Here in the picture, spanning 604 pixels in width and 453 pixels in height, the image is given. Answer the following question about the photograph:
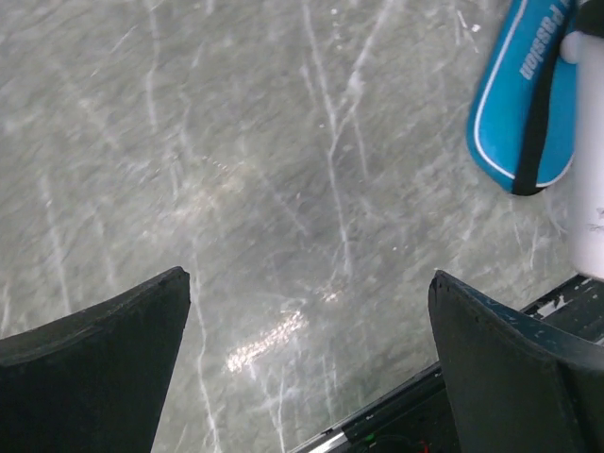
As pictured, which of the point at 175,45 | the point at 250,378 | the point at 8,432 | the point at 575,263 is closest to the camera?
the point at 8,432

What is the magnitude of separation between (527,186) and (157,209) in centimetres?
31.7

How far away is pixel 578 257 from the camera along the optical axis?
0.252 m

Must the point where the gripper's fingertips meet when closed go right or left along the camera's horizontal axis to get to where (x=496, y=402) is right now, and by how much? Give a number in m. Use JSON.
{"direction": "right", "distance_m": 0.040}

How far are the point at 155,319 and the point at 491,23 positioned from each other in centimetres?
37.7

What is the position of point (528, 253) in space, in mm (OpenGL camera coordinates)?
(217, -26, -377)

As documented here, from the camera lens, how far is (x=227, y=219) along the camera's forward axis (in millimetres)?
349

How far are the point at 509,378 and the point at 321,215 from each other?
279 mm

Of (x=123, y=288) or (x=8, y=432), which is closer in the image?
(x=8, y=432)

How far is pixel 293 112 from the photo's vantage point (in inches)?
13.60

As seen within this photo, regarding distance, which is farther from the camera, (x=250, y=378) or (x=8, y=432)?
(x=250, y=378)

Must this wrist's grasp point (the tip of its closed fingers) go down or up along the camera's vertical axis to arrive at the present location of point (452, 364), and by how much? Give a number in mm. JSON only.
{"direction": "down", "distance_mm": 22}

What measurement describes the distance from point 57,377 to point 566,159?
1.322 ft

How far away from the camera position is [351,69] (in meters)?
0.346

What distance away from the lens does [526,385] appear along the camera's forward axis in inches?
2.93

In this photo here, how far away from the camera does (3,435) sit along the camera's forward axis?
0.067 metres

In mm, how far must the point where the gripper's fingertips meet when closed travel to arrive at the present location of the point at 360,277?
223

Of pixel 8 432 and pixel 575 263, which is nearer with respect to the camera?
pixel 8 432

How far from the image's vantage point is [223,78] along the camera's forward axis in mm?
338

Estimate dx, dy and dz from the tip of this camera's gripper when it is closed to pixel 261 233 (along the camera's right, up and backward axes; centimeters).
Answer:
(-3.7, 1.2, -20.4)

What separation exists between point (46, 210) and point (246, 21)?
22.2 centimetres

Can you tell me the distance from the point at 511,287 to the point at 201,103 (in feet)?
1.077

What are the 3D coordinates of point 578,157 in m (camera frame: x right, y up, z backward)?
(0.174, 0.044, -0.244)

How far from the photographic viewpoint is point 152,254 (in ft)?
1.137

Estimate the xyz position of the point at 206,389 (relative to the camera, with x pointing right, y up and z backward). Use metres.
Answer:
(-0.084, -0.144, -0.362)

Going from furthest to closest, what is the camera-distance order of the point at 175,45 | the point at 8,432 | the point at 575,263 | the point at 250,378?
1. the point at 250,378
2. the point at 175,45
3. the point at 575,263
4. the point at 8,432

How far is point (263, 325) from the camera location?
0.361 metres
